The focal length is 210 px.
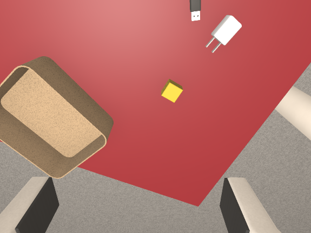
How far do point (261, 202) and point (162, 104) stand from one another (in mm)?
1307

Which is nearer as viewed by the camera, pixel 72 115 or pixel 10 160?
pixel 72 115

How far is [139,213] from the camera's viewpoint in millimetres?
1410

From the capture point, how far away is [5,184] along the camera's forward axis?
4.275ft

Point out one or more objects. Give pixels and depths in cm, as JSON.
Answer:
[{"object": "plug", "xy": [225, 30], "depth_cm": 29.5}, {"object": "USB stick", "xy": [195, 5], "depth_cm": 29.6}, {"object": "block", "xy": [171, 91], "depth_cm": 34.1}, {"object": "bin", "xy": [46, 117], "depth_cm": 38.5}]

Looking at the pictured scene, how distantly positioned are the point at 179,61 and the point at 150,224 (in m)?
1.400

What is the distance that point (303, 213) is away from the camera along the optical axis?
1.397 metres

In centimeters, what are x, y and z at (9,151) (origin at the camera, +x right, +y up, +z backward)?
(-82.1, -19.8, -118.7)

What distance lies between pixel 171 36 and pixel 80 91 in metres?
0.171

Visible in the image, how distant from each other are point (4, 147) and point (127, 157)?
3.572ft

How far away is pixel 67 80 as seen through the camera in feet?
1.116

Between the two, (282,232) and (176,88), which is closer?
(176,88)

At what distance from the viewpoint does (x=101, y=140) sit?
0.374 m

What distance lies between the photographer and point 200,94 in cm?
36.6

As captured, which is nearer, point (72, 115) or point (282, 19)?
point (282, 19)

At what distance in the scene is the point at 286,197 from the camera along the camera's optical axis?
1331 millimetres

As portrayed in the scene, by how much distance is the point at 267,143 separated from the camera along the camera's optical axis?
114.7 cm

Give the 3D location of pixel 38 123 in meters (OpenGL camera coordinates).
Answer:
(-0.216, -0.013, -0.391)
